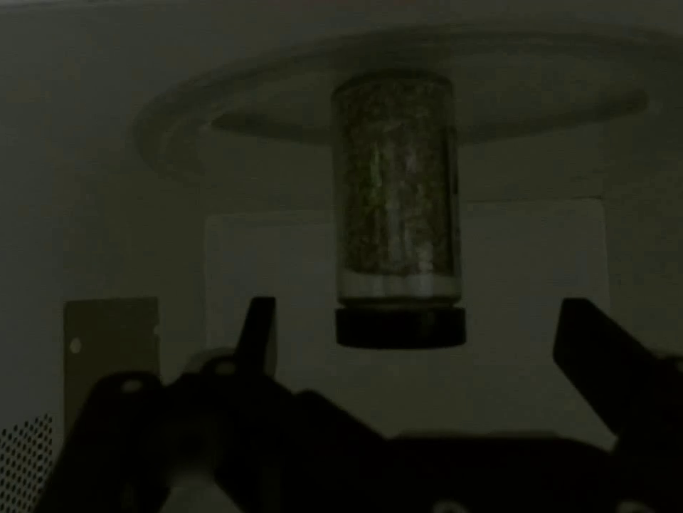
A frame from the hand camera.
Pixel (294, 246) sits 48 cm from the camera.
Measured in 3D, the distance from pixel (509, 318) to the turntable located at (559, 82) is 30 cm.
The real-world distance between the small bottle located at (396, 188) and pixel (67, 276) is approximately 18 cm.
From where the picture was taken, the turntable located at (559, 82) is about 20 cm away.
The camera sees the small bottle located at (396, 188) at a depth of 18 cm.
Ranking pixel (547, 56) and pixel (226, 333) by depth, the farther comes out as pixel (226, 333).
